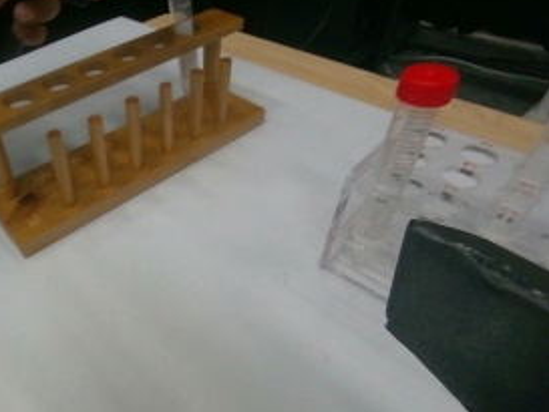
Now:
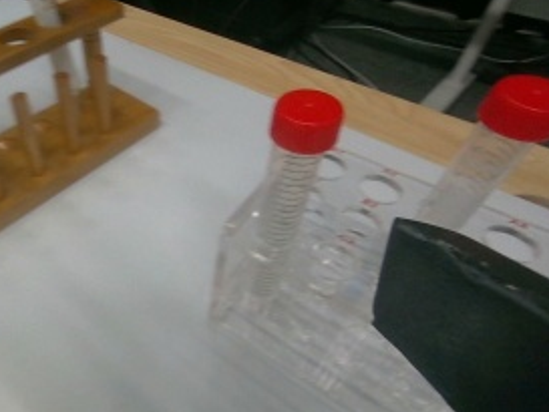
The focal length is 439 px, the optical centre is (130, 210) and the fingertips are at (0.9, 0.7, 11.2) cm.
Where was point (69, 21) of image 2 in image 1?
[199, 31]
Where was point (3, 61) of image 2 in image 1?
[146, 60]
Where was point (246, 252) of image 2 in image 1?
[366, 195]
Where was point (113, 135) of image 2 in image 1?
[227, 126]
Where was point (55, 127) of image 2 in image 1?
[180, 117]
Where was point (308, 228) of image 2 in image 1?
[416, 182]
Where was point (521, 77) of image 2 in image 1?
out of view
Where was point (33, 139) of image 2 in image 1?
[170, 122]
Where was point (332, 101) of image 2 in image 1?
[449, 71]
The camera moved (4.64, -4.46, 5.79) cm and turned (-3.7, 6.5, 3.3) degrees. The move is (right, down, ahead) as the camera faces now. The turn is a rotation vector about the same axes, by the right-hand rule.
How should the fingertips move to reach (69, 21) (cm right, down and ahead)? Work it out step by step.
Match in image 1: (199, 31)
Lens distortion: small
With the camera's turn undone = (199, 31) rotated by (3.7, -6.5, -3.3) degrees = (139, -3)
Parallax in x = 139 − 69 = 70 px
Pixels from centre = 139 − 130 = 9 px
Depth = (focal length × move right − pixels from centre × move ahead) / parallax = (439 × 4.64 − 9 × 5.79) / 70 = (2036.96 − 52.11) / 70 = 1984.85 / 70 = 28.4 cm
Right of the camera = (x − centre x) × depth / focal length = (69 − 130) × 28.4 / 439 = -3.9 cm
Down from the camera = (y − centre y) × depth / focal length = (21 − 210) × 28.4 / 439 = -12.2 cm
Offset = (right, down, depth) − fingertips = (-3.9, -12.2, 28.4) − (0.9, 0.7, 11.2) = (-4.8, -12.9, 17.2) cm
Would the fingertips close on that exact spot? no
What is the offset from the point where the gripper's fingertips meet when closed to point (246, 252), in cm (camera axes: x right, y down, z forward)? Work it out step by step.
Match in image 1: (366, 195)
Lens distortion: small
With the camera's turn undone = (366, 195) rotated by (3.7, -6.5, -3.3) degrees = (304, 156)
Parallax in y = 156 − 252 = -96 px
Pixels from centre = 156 − 210 = -54 px
Depth = (focal length × move down − pixels from centre × move ahead) / parallax = (439 × (-4.46) − (-54) × 5.79) / (-96) = (-1957.94 − (-312.66)) / (-96) = -1645.28 / (-96) = 17.1 cm
Right of the camera = (x − centre x) × depth / focal length = (246 − 130) × 17.1 / 439 = 4.5 cm
Down from the camera = (y − centre y) × depth / focal length = (252 − 210) × 17.1 / 439 = 1.6 cm
Offset = (right, down, depth) − fingertips = (4.5, 1.6, 17.1) − (0.9, 0.7, 11.2) = (3.6, 0.9, 5.9) cm
Would the fingertips close on that exact spot? no
